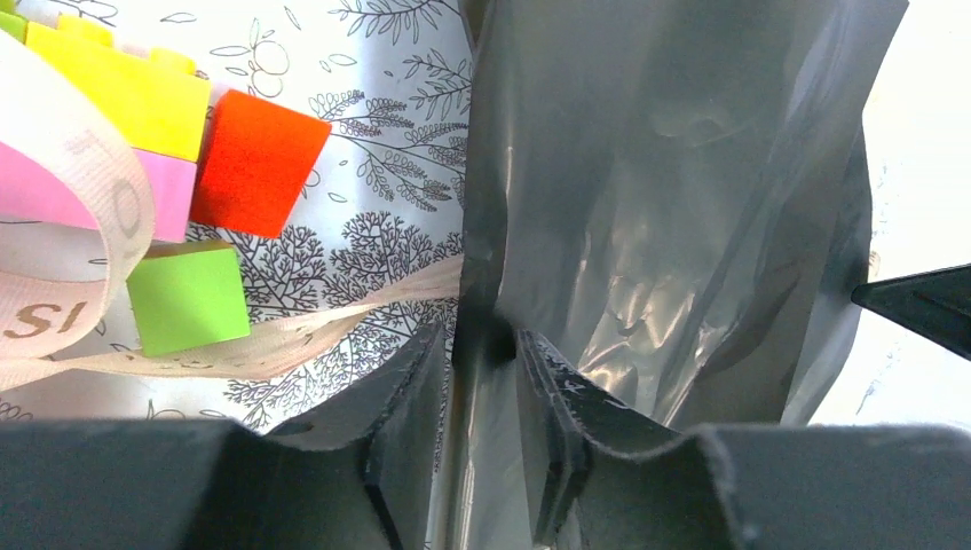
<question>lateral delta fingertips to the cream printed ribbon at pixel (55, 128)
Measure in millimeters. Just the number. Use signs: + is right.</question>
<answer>-72</answer>
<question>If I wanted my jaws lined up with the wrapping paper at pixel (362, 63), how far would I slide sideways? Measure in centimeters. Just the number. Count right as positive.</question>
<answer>-4.0</answer>
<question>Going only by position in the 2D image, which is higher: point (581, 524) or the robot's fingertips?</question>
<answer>the robot's fingertips</answer>
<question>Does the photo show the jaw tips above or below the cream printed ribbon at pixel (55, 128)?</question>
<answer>below</answer>
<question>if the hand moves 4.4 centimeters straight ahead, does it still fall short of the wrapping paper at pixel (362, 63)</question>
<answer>yes</answer>
